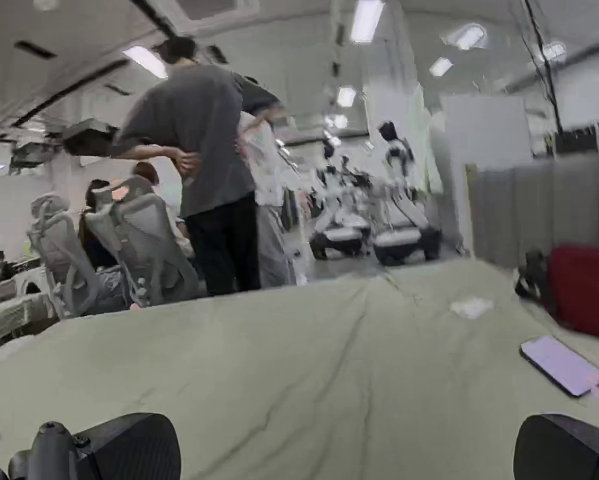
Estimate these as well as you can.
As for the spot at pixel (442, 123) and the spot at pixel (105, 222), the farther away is the spot at pixel (442, 123).
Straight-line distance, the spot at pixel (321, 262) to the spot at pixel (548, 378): 349.6 cm.
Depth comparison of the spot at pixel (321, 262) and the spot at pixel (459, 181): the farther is the spot at pixel (321, 262).
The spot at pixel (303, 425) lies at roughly 36.9 cm from the camera.
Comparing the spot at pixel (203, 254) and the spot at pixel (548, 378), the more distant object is the spot at pixel (203, 254).
